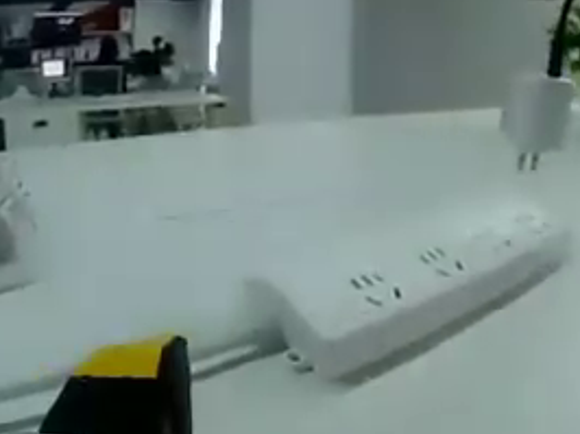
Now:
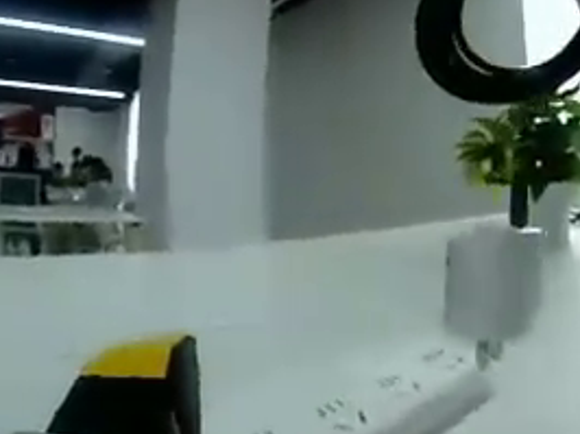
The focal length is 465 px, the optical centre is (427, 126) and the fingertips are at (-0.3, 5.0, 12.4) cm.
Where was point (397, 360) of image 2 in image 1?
[489, 220]
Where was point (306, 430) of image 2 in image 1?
[411, 273]
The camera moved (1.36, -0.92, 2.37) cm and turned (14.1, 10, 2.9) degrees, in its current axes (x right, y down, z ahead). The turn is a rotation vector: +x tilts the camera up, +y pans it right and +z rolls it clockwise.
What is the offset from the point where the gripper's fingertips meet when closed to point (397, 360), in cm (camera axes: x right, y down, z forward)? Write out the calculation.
Match in image 1: (489, 220)
Lens distortion: too large to triangulate
Depth by eye ≈ 25.9 cm
Right of the camera ≈ -1.8 cm
Down from the camera ≈ 14.4 cm
From the fingertips = (right, down, depth) - fingertips = (-1.8, 14.4, 25.9) - (-0.3, 5.0, 12.4) = (-1.5, 9.4, 13.5) cm
Would the fingertips close on that exact spot? no
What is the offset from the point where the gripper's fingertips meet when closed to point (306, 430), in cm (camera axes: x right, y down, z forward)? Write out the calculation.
Match in image 1: (411, 273)
Lens distortion: too large to triangulate
Depth by eye ≈ 17.4 cm
Right of the camera ≈ -5.5 cm
Down from the camera ≈ 13.9 cm
From the fingertips = (right, down, depth) - fingertips = (-5.5, 13.9, 17.4) - (-0.3, 5.0, 12.4) = (-5.2, 8.9, 5.0) cm
Would the fingertips close on that exact spot? no
